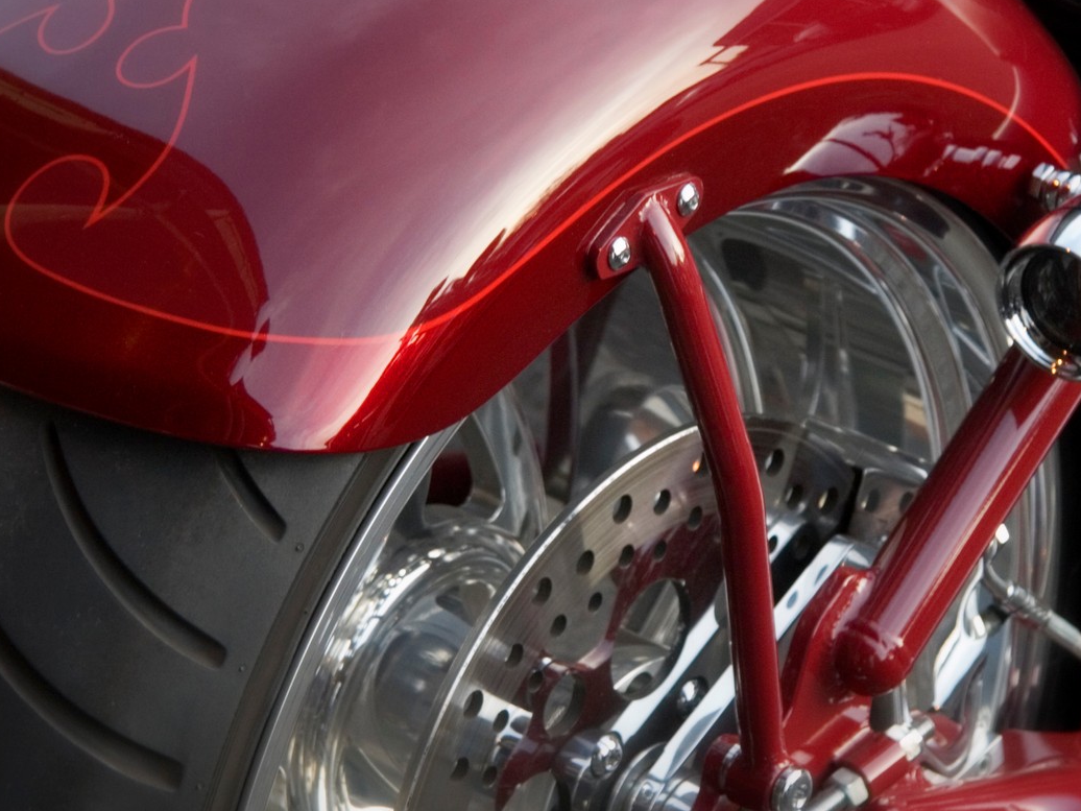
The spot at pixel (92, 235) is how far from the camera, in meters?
0.991 m
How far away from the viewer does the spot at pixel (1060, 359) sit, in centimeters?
113.4 cm
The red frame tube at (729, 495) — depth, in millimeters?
1066 mm
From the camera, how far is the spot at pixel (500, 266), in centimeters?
100.2 cm
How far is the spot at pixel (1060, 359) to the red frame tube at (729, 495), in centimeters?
15.1 cm
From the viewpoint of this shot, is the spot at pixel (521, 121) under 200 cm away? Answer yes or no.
yes
